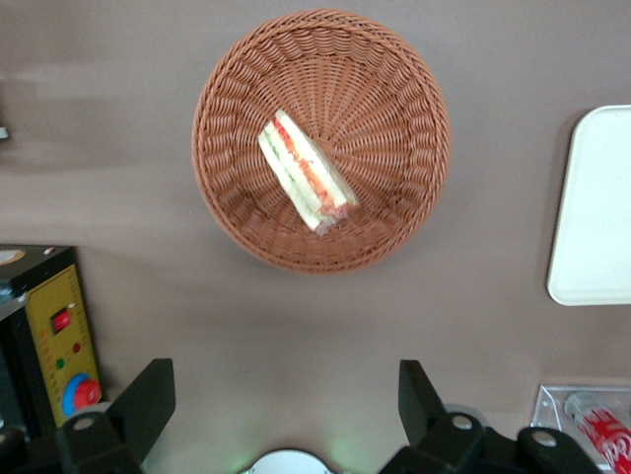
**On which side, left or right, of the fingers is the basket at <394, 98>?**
right

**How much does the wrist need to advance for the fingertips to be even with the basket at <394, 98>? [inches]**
12.7

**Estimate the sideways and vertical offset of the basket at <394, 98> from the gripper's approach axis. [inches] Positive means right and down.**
4.1, -6.8

